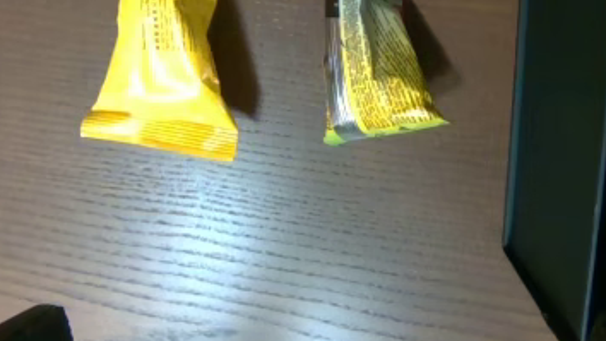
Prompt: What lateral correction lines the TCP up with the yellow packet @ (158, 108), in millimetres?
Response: 66 mm to the left

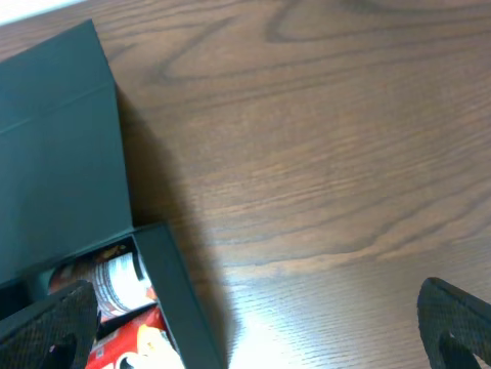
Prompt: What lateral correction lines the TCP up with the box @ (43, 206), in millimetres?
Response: 205 mm to the left

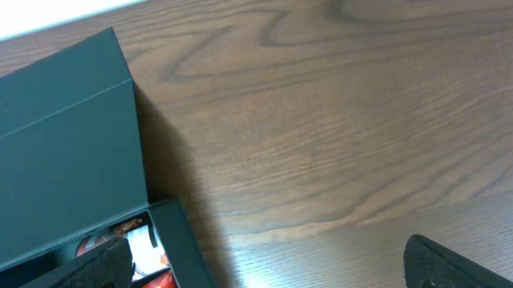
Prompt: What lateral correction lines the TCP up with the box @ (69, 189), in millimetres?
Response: 221 mm to the left

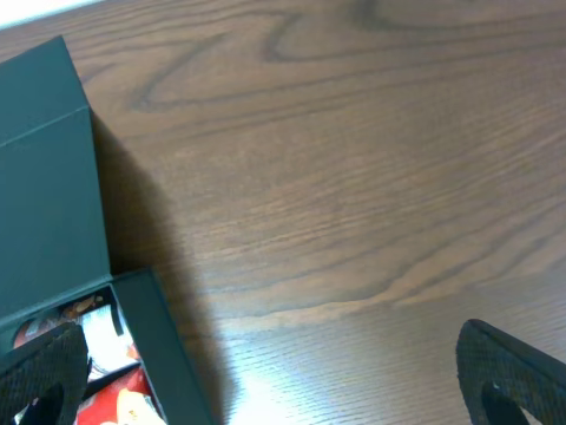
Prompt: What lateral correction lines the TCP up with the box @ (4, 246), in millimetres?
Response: 226 mm to the left

